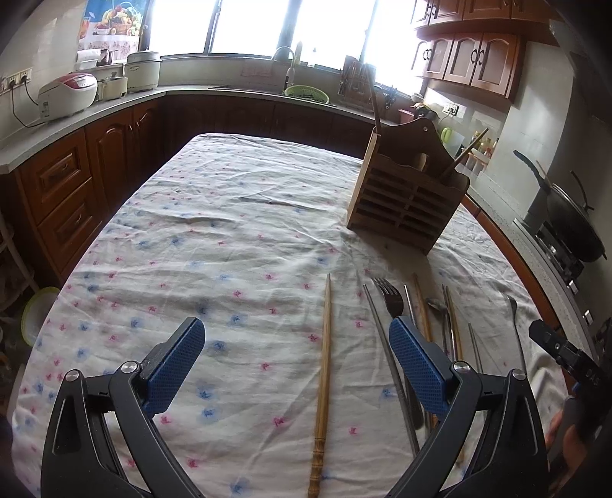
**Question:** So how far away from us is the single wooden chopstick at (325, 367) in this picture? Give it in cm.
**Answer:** Around 17.3 cm.

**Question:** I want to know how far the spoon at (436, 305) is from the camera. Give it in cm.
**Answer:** Around 24.7 cm.

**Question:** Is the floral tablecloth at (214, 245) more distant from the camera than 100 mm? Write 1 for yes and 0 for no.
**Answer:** 1

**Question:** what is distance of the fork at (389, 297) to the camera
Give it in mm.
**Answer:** Around 234 mm.

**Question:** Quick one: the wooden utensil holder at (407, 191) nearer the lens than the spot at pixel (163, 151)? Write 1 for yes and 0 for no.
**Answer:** 1

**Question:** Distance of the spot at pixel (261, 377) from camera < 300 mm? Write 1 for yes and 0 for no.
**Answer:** 1

